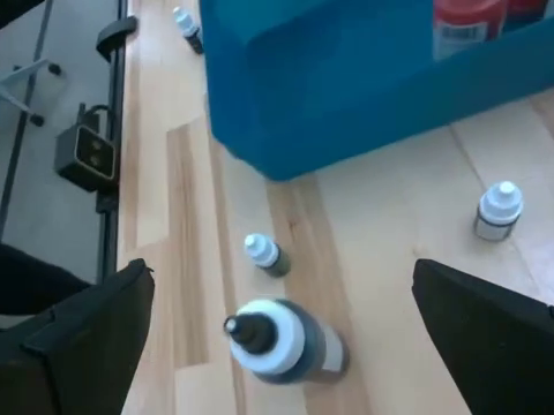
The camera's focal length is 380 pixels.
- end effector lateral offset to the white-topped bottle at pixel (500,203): right: 11 centimeters
